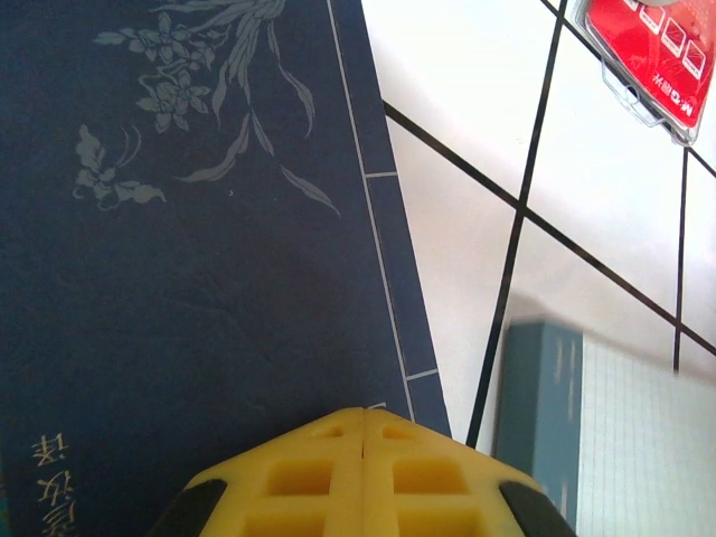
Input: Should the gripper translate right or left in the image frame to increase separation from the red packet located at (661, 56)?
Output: left
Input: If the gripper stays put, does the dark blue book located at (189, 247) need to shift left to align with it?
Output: no
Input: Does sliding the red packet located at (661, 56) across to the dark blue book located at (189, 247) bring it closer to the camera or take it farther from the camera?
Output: closer
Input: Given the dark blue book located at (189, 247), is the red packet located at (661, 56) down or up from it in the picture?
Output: up
